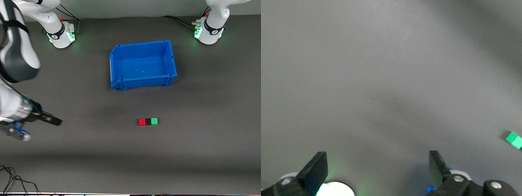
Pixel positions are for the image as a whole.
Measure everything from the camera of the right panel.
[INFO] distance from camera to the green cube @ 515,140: 24.5 in
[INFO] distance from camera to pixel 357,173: 28.0 in
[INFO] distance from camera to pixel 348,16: 21.9 in
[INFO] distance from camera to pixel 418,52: 22.5 in
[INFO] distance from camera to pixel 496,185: 3.8 in
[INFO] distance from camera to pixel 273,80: 24.7 in
